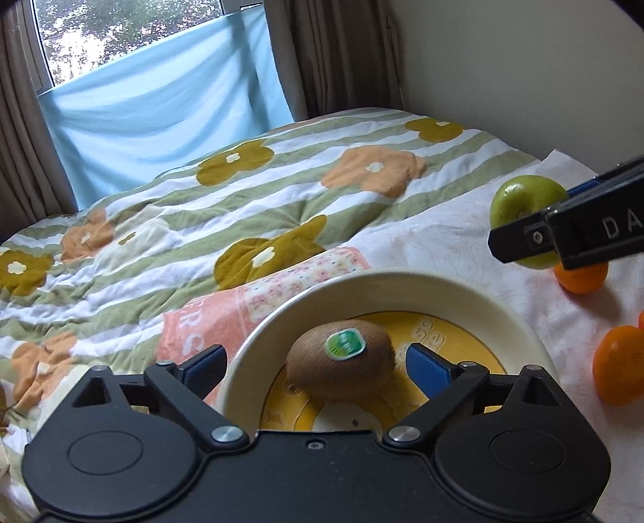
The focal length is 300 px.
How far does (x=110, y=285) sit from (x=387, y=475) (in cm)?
77.1

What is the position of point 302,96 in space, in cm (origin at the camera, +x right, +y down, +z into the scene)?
(-6.0, -84.9, 120.2)

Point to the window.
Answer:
[120, 28]

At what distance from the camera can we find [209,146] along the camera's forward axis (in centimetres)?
124.5

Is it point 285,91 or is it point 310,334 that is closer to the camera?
point 310,334

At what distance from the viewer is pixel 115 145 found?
3.384 feet

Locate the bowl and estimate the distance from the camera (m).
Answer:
(402, 288), 0.201 m

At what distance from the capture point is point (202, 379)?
0.118 meters

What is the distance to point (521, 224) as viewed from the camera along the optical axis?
0.099 metres

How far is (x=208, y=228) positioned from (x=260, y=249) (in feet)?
0.649

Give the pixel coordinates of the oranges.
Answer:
(580, 277)

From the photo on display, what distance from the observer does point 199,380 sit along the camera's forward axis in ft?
0.378

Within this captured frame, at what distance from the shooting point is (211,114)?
1.168m

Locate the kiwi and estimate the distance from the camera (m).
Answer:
(340, 364), 0.155 m

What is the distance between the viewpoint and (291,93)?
1.181 meters

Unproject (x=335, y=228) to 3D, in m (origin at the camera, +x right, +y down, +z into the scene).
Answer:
(0.039, -0.099, 0.576)

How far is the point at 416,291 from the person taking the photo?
0.198 metres

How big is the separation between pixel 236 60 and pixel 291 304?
137.3 centimetres

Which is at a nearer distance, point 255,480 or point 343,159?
point 255,480

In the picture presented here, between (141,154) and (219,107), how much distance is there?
16.66 inches

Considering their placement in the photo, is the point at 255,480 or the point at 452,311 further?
the point at 452,311
